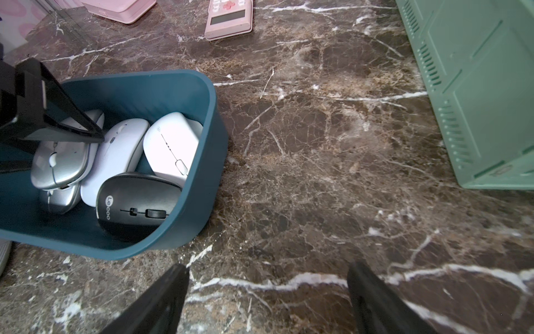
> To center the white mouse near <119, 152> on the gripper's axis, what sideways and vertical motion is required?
16.9 cm to the left and 0.6 cm up.
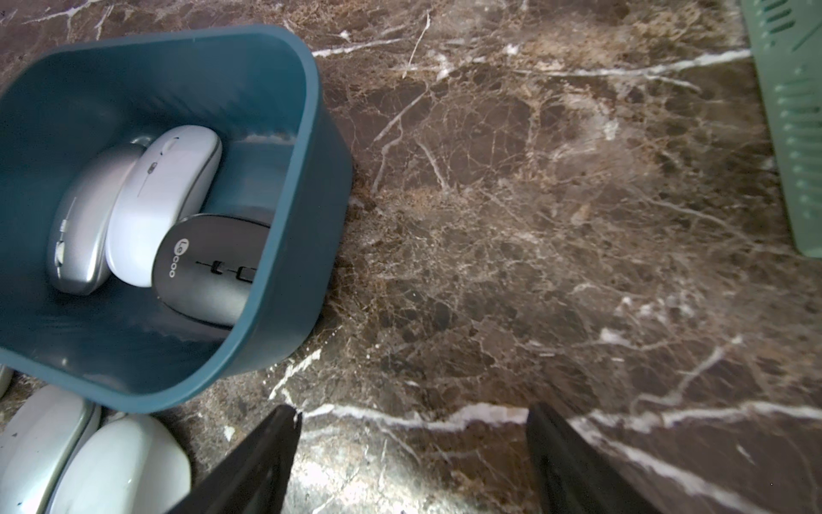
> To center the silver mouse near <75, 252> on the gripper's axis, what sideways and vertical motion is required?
22.6 cm to the left and 0.4 cm up.
